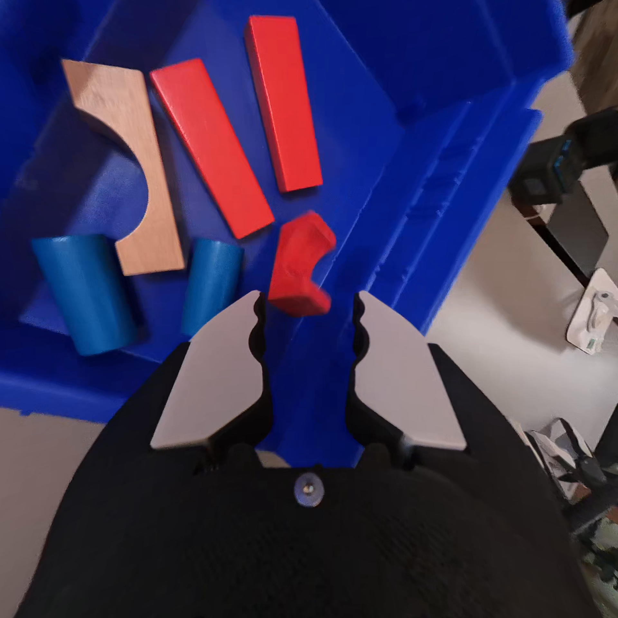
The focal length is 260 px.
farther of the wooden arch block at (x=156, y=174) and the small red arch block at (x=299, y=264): small red arch block
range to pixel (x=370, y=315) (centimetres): 11
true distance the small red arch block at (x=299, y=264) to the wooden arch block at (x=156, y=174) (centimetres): 9
